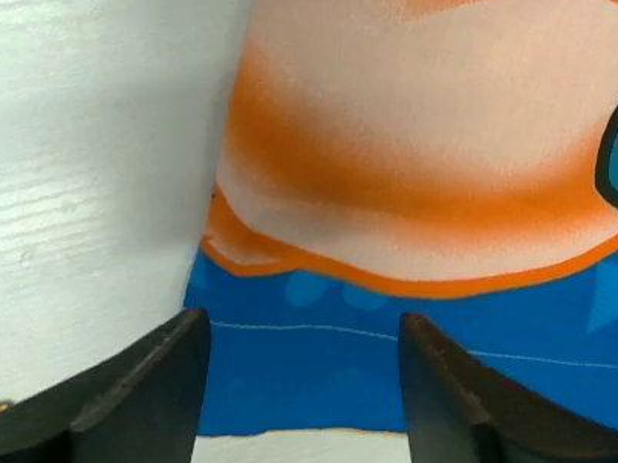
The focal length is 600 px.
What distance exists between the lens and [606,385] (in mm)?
248

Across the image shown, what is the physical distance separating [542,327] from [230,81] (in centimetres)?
14.8

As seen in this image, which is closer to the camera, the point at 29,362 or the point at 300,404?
the point at 29,362

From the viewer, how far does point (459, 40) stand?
173 millimetres

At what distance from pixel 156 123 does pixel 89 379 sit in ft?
0.288

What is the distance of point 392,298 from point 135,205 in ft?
0.296

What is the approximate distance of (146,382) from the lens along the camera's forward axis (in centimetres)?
9.9

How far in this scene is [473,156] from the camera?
18.9 centimetres

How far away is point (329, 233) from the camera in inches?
7.52

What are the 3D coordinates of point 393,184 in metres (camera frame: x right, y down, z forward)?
(0.027, -0.015, 0.188)

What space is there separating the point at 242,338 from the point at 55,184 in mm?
76

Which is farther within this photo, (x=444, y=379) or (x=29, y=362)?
(x=29, y=362)

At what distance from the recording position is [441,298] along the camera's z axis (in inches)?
8.27

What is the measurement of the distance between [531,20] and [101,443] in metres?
0.160

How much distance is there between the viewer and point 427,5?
0.167 metres

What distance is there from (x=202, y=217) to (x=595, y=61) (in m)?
0.130

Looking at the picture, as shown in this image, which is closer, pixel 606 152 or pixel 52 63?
pixel 52 63

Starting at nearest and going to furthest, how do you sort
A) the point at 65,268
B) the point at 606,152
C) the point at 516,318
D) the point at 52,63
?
the point at 52,63, the point at 65,268, the point at 606,152, the point at 516,318

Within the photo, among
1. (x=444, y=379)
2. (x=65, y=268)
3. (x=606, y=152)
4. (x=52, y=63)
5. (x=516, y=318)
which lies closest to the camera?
(x=444, y=379)

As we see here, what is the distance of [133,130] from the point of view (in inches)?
6.53

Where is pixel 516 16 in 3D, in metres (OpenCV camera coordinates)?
(0.060, -0.062, 0.173)

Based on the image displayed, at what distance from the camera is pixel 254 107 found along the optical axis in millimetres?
170

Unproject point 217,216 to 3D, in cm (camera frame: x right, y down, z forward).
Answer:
(-2.7, -0.4, 18.1)
